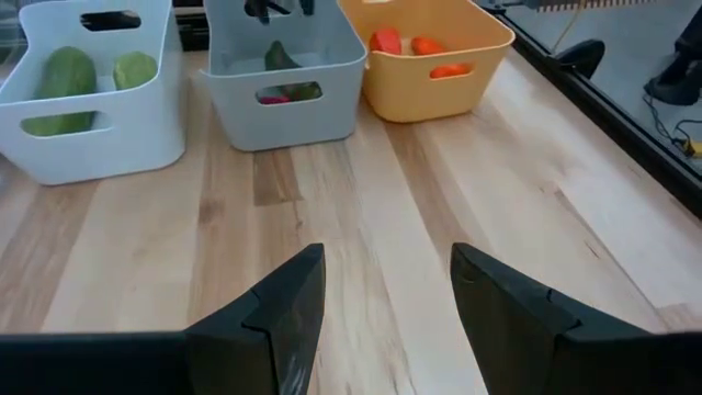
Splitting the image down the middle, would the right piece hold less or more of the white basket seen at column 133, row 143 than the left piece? Less
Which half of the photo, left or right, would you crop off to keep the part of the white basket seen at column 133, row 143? Right
